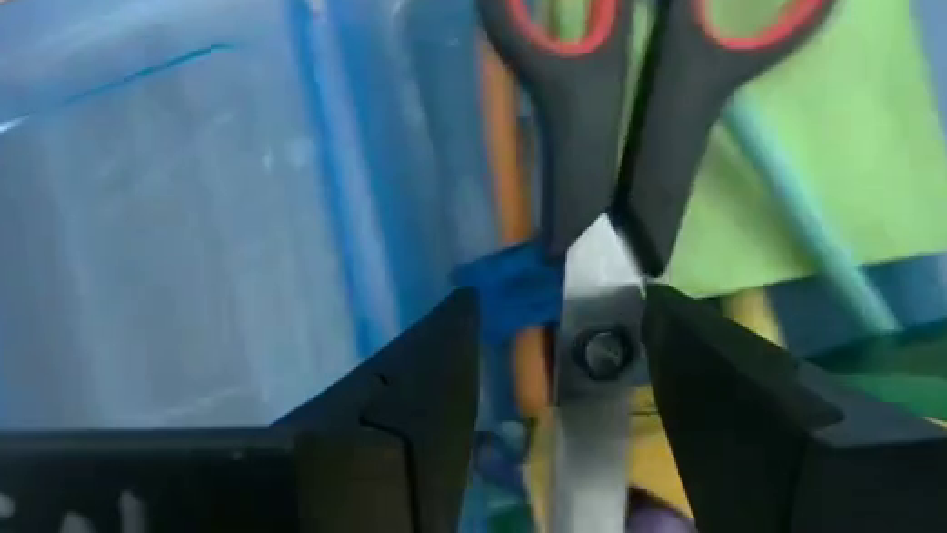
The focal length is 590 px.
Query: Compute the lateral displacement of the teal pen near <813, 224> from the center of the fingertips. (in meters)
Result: right 0.055 m
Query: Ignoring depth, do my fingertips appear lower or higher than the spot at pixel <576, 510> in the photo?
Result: higher
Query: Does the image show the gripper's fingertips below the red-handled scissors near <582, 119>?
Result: yes
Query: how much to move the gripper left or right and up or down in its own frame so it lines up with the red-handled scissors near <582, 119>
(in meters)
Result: right 0.004 m; up 0.034 m
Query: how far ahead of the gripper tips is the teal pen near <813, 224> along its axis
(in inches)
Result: ~0.8 in
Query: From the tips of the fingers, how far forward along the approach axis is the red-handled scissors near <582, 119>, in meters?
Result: ~0.012 m
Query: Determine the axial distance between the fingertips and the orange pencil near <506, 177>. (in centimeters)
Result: ~3.8 cm
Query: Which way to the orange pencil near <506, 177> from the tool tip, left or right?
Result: left
